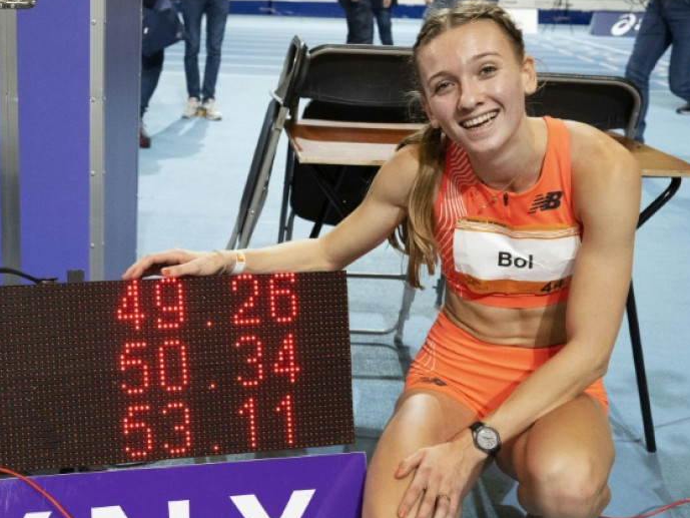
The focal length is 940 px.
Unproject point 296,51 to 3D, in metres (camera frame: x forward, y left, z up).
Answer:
(3.06, 0.15, 0.67)

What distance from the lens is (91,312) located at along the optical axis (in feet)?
6.31

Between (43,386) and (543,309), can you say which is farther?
(543,309)

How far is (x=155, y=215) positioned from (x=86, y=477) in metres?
3.62

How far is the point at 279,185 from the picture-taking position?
259 inches

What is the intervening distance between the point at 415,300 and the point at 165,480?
2595 millimetres

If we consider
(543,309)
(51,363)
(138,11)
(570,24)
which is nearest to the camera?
(51,363)

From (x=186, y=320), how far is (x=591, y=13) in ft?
67.5

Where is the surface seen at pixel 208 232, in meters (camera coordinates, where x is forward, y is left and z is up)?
(5.15, 0.74, 0.14)

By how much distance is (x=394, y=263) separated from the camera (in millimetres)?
4903

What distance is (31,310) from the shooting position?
6.23 feet

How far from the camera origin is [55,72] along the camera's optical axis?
2843mm

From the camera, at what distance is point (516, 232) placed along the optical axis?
7.20 ft

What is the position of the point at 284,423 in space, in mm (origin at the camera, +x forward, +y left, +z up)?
(2029, 129, -353)

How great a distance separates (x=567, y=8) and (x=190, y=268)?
773 inches

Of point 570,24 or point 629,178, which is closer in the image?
point 629,178

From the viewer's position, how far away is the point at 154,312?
1949 mm

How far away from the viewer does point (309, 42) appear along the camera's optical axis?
48.0 feet

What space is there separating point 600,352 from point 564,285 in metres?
0.22

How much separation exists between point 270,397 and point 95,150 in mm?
1245

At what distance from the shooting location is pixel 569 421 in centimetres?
208

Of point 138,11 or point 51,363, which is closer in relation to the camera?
point 51,363

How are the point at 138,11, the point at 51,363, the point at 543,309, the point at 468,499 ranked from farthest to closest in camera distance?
the point at 138,11
the point at 468,499
the point at 543,309
the point at 51,363
